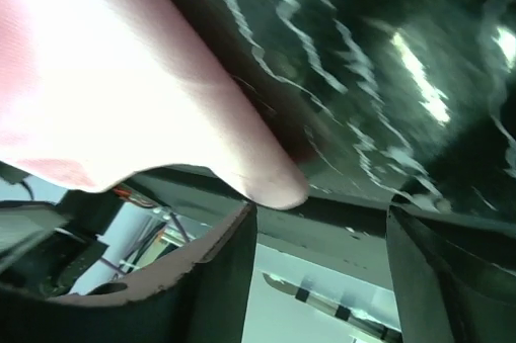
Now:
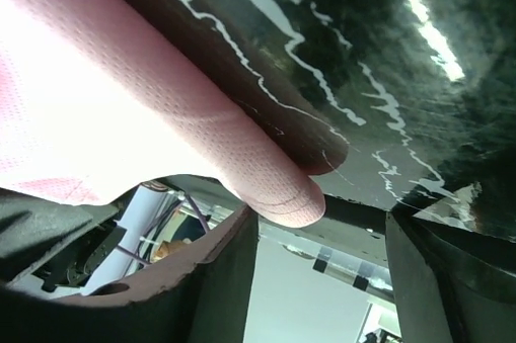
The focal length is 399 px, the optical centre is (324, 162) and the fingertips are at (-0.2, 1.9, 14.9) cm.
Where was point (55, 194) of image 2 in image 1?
[54, 176]
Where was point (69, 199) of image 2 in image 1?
[65, 182]
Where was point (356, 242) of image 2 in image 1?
[337, 249]
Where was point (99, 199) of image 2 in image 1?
[95, 186]
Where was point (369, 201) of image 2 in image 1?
[349, 189]
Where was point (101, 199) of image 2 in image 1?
[97, 186]
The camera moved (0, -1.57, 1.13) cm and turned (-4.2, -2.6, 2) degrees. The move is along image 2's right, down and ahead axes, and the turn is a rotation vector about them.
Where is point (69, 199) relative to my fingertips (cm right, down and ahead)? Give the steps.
Same point in image 1: (65, 182)
Lens distortion: small
Without the rotation = (65, 182) rotated by (4.2, 2.6, -2) degrees = (91, 161)
Parallax in y = 161 - 199 = -38 px
Pixels from centre = 161 - 162 = -1 px
Depth = (focal length * move down - pixels from centre * move ahead) / parallax = (399 * (-1.57) - (-1) * 1.13) / (-38) = (-626.43 - (-1.13)) / (-38) = -625.3 / (-38) = 16.5 cm
Right of the camera = (x - centre x) * depth / focal length = (69 - 324) * 16.5 / 399 = -10.5 cm
Down from the camera = (y - centre y) * depth / focal length = (199 - 162) * 16.5 / 399 = 1.5 cm
Offset = (right, down, depth) - fingertips = (-10.5, 1.5, 16.5) - (-0.2, 1.9, 14.9) = (-10.3, -0.4, 1.6) cm
Would closing now pinch that exact spot? no
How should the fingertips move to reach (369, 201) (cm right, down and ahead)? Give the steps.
Same point in image 1: (349, 189)
Lens distortion: small
Without the rotation = (349, 189) rotated by (4.2, 2.6, -2) degrees = (368, 159)
Parallax in y = 159 - 201 = -42 px
Pixels from centre = 159 - 162 = -3 px
Depth = (focal length * move down - pixels from centre * move ahead) / parallax = (399 * (-1.57) - (-3) * 1.13) / (-42) = (-626.43 - (-3.39)) / (-42) = -623.04 / (-42) = 14.8 cm
Right of the camera = (x - centre x) * depth / focal length = (369 - 324) * 14.8 / 399 = 1.7 cm
Down from the camera = (y - centre y) * depth / focal length = (201 - 162) * 14.8 / 399 = 1.4 cm
Offset = (right, down, depth) - fingertips = (1.7, 1.4, 14.8) - (-0.2, 1.9, 14.9) = (1.9, -0.5, -0.1) cm
Would closing now pinch that exact spot? yes
